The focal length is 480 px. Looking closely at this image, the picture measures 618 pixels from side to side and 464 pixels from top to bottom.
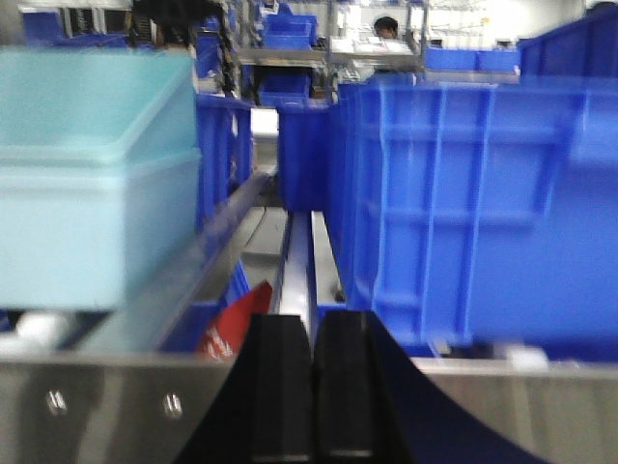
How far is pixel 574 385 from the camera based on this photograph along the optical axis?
23.5 centimetres

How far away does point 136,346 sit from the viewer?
0.281 metres

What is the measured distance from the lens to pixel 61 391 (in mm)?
238

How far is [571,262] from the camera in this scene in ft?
0.987

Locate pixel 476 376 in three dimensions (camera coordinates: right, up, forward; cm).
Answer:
(8.2, -7.9, 23.6)

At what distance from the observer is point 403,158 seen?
0.945 feet

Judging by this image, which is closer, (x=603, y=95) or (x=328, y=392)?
(x=328, y=392)

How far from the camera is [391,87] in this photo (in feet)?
0.927

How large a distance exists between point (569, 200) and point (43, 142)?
488 mm

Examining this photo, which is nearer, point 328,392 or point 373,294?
point 328,392

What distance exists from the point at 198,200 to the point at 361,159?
31.2 cm

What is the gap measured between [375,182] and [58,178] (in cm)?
20.5

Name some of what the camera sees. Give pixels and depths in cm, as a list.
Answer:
- large dark blue bin (463, 193): 29.0 cm
- pale blue bin (92, 185): 31.7 cm

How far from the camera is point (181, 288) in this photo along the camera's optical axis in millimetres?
364

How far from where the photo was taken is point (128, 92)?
1.649ft

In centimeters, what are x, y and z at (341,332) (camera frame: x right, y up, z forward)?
(0.7, -2.6, 10.6)

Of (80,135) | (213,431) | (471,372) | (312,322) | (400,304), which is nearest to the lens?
(213,431)

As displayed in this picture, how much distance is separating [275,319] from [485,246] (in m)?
0.219
